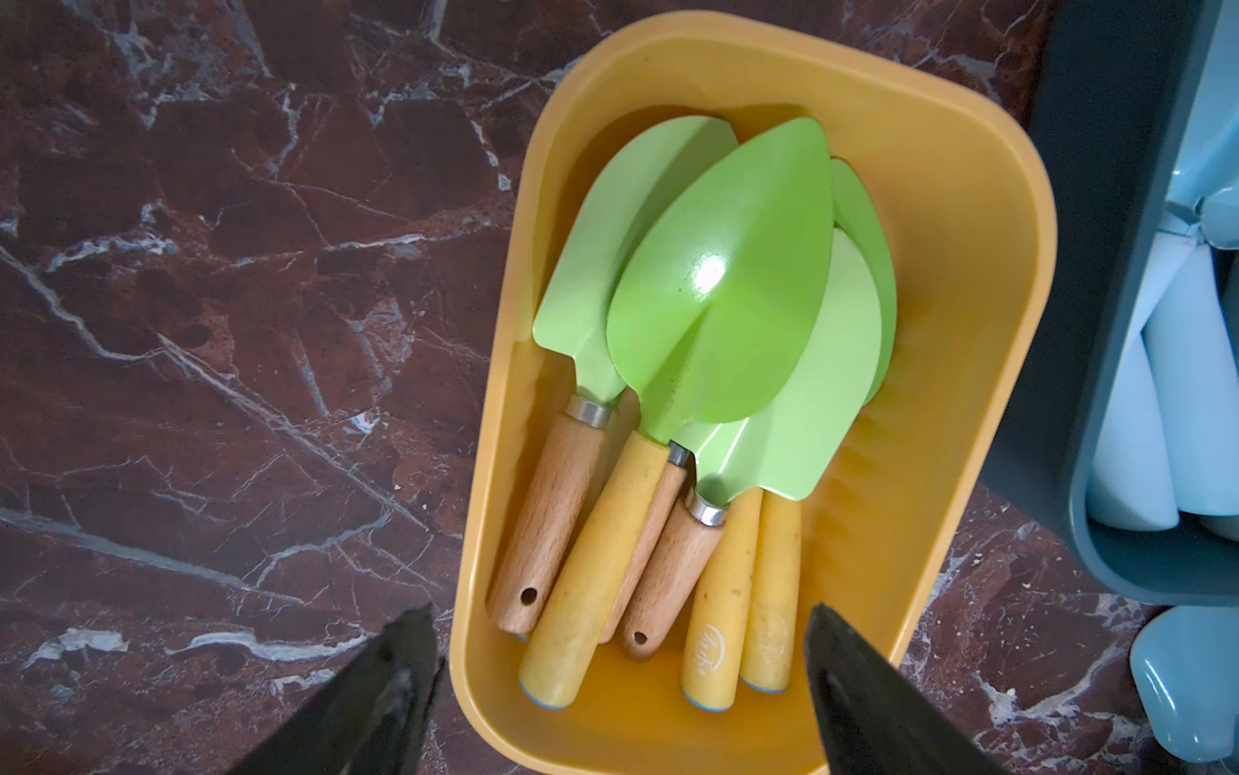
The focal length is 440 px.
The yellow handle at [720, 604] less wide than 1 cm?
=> No
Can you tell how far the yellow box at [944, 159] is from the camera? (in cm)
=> I'd estimate 13.8 cm.
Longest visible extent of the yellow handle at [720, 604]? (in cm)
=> Estimated 8.6 cm.
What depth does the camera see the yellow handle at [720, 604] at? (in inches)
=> Around 7.3 in.
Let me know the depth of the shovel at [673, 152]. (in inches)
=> It's about 5.7 in away.
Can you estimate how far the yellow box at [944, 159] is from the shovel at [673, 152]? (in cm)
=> Roughly 8.6 cm in a straight line.
